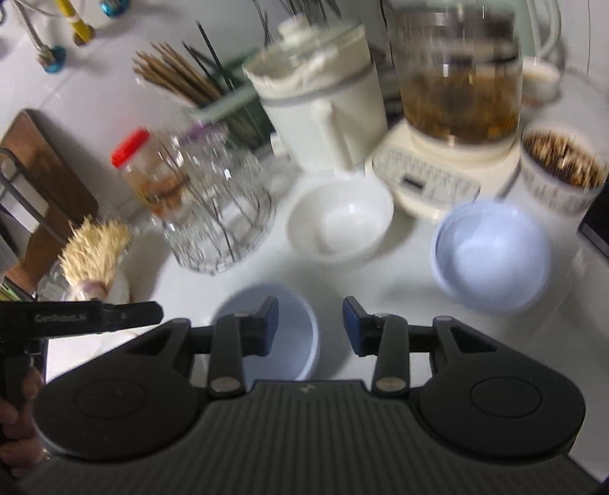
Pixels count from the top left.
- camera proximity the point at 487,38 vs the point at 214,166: point at 487,38
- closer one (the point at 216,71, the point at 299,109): point at 299,109
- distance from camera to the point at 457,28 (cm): 17.4
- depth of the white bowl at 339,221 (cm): 35.0
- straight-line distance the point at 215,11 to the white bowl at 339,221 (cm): 45.6
